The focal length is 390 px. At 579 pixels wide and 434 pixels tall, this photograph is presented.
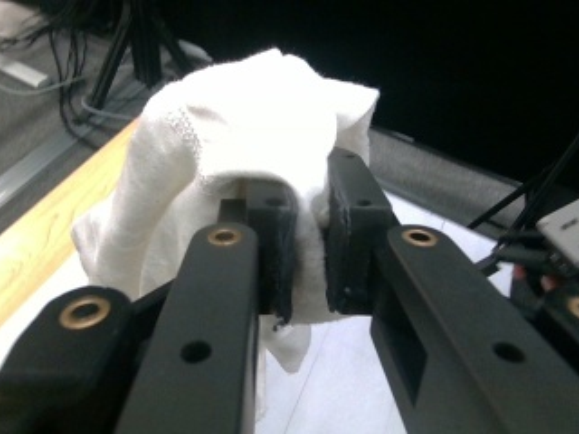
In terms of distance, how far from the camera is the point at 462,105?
1292mm

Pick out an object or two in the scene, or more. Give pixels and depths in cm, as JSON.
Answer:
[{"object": "cloth", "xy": [252, 136], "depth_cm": 9.8}]

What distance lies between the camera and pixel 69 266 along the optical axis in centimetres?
43.3

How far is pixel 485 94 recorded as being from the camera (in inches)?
48.75

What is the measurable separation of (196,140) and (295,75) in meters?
0.03

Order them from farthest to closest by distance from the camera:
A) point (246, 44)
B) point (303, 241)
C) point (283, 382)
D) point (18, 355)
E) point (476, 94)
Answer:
point (246, 44) > point (476, 94) > point (283, 382) > point (303, 241) > point (18, 355)

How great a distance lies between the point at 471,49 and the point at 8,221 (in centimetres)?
146.7

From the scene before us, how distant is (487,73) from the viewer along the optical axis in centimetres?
119.4

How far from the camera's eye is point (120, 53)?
1447mm

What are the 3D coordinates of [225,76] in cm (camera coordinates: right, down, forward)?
(-1.8, -3.8, 10.7)

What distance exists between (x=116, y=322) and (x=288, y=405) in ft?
1.24

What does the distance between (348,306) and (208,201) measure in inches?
1.70

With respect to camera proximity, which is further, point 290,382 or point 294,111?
point 290,382

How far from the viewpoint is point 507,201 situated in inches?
46.82

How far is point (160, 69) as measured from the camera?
5.144ft

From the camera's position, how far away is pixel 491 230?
133.3cm

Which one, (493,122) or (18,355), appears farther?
(493,122)

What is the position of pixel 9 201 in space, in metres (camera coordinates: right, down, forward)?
(-0.871, -0.048, 1.179)
